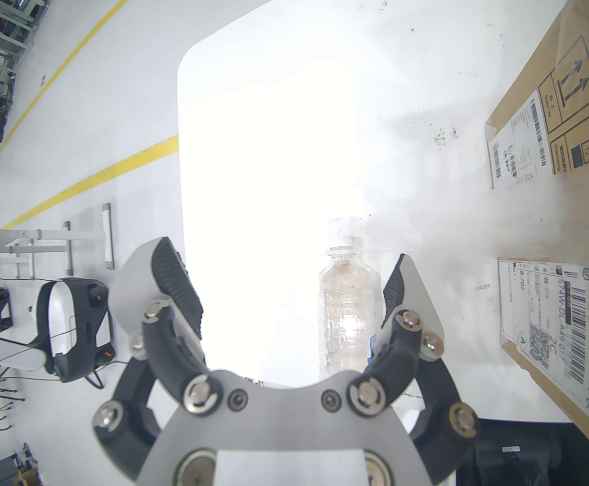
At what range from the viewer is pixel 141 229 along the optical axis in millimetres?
1385

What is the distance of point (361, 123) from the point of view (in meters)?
0.27

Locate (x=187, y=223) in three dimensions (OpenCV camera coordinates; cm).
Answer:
(-17.9, -3.9, 39.4)

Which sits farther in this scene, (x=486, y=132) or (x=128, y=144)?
(x=128, y=144)

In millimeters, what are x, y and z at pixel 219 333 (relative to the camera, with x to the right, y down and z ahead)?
(-114, 151, 369)

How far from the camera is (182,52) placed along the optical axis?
1.22 metres

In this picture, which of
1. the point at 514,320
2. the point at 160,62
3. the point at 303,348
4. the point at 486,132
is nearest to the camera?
the point at 514,320

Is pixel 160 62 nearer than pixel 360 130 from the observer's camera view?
No

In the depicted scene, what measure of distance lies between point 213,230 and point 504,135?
1.221ft

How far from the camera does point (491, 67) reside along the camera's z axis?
0.21 metres

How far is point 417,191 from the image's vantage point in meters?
0.24

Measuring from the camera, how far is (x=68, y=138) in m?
1.84

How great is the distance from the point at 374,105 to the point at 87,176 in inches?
88.69

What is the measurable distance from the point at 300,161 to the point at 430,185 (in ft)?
0.53

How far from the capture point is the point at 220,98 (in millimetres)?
357

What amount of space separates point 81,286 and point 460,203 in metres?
2.00

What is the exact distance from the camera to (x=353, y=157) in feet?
0.90
